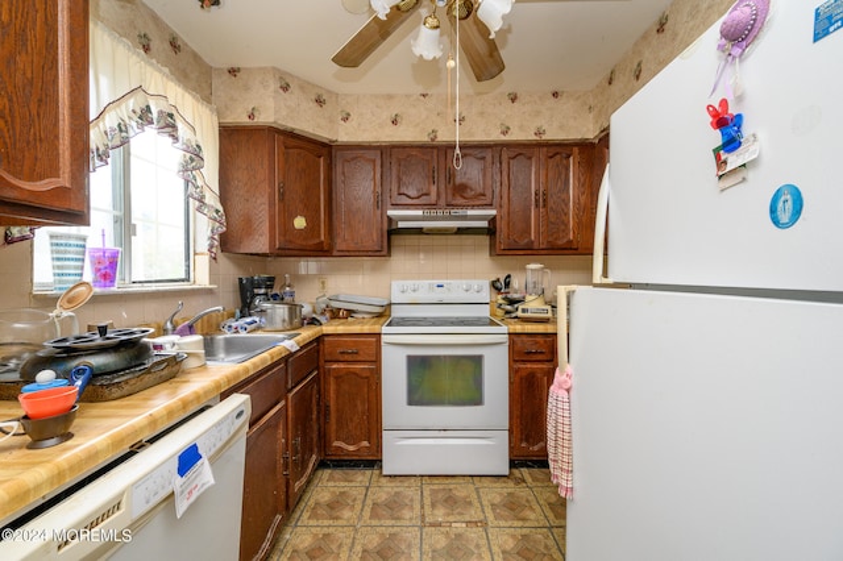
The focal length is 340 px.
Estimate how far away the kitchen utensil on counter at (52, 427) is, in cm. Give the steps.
Endpoints: (18, 421), (78, 409)
Physical size ~ 10.8 cm
Size in pixels = sqrt((78 - 18)**2 + (421 - 409)**2) = 61 px
Depth = focal length * physical size / size in pixels = 340 * 10.8 / 61 = 60.2 cm
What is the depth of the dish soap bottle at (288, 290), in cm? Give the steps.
Endpoints: (287, 274), (288, 303)
Physical size ~ 19.4 cm
Size in pixels = sqrt((288 - 287)**2 + (303 - 274)**2) = 29 px
Depth = focal length * physical size / size in pixels = 340 * 19.4 / 29 = 227.4 cm
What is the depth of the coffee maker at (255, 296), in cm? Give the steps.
Endpoints: (248, 276), (248, 316)
Physical size ~ 24.2 cm
Size in pixels = 316 - 276 = 40 px
Depth = focal length * physical size / size in pixels = 340 * 24.2 / 40 = 205.7 cm
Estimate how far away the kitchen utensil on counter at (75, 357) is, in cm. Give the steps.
Endpoints: (21, 364), (152, 354)
Physical size ~ 32.1 cm
Size in pixels = sqrt((152 - 21)**2 + (364 - 354)**2) = 131 px
Depth = focal length * physical size / size in pixels = 340 * 32.1 / 131 = 83.3 cm
